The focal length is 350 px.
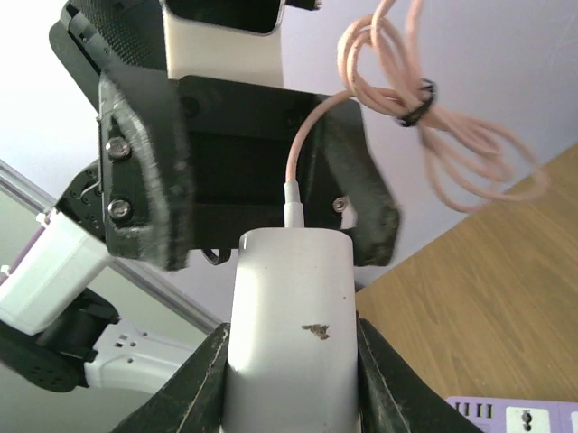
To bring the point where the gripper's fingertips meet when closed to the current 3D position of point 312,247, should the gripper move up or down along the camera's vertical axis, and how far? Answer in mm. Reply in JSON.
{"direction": "up", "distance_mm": 26}

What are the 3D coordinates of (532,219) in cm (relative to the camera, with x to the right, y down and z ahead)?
(32.9, 0.2, 47.5)

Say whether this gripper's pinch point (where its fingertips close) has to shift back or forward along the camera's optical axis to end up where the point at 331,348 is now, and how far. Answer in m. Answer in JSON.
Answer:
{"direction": "back", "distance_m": 0.026}

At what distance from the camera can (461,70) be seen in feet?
1.69

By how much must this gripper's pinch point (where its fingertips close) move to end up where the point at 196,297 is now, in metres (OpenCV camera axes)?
(-0.196, 0.132, 0.639)

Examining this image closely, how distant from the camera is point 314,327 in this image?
0.07 metres

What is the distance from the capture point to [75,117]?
55.7 cm

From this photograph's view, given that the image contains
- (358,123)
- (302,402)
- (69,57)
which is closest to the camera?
(302,402)

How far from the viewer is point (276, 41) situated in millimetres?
137

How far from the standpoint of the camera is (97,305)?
1.314ft

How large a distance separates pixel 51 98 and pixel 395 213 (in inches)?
24.99

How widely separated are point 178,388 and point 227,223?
3.56 inches

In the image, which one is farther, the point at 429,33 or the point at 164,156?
the point at 429,33

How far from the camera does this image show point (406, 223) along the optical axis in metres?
0.64

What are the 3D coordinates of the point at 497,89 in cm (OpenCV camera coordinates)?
(31.1, -19.3, 52.6)

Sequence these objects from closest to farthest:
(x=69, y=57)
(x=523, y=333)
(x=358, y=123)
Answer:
(x=358, y=123), (x=69, y=57), (x=523, y=333)

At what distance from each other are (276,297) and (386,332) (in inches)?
20.02

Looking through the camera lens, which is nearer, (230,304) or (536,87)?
(536,87)

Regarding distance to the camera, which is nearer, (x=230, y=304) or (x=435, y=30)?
(x=435, y=30)

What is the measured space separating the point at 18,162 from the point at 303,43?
52.1 centimetres

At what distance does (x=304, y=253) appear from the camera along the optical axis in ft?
0.25

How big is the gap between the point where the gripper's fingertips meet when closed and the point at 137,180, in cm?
7.5

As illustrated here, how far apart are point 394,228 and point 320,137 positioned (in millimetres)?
56

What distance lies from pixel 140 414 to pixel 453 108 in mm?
593

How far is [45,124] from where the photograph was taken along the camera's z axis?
0.57 meters

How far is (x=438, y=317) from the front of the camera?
48.1cm

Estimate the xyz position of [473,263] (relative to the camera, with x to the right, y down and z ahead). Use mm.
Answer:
(260, 65, 498)
